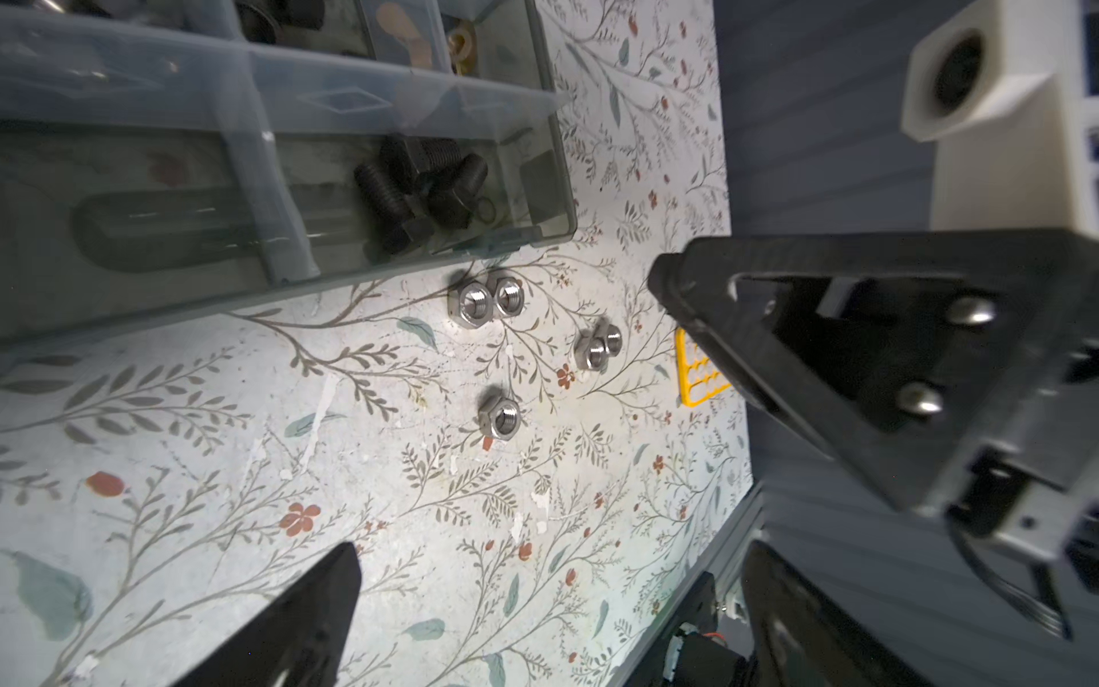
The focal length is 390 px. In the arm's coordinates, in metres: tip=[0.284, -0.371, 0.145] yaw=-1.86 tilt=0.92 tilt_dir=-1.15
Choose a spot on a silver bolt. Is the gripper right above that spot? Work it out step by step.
Silver bolt: pixel (971, 311)
Spot straight below the gripper: (353, 473)
Error right in the image ≈ 0.065 m
Error up in the image ≈ 0.058 m
Image right, in the arm's axes = (cos(yaw), sin(yaw)) = (cos(-1.86), sin(-1.86)) = (-0.285, -0.958)
Image up, in the arm's axes = (-sin(yaw), cos(yaw)) = (0.958, -0.285)
Move = error right · image right + error up · image up = 0.065 · (-0.285, -0.958) + 0.058 · (0.958, -0.285) = (0.037, -0.079) m
Target = tip + move = (0.284, -0.371) + (0.037, -0.079) = (0.321, -0.450) m
Length of the move = √(0.037² + (-0.079)²) = 0.087 m
Lined up (within 0.02 m)? 0.087 ≥ 0.02, so no
